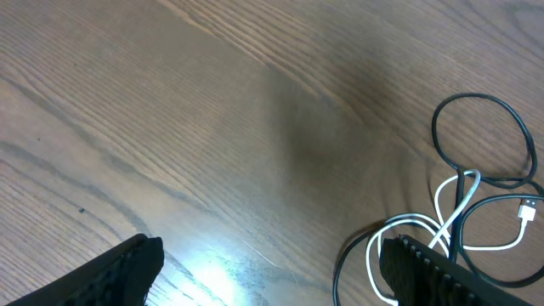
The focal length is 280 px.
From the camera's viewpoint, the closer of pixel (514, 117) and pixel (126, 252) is pixel (126, 252).
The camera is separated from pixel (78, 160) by 31.9 centimeters.
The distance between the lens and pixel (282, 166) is 31.9 centimeters.
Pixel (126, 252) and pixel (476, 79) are 41.7 centimeters apart.
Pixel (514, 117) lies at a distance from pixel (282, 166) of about 29.1 centimeters.
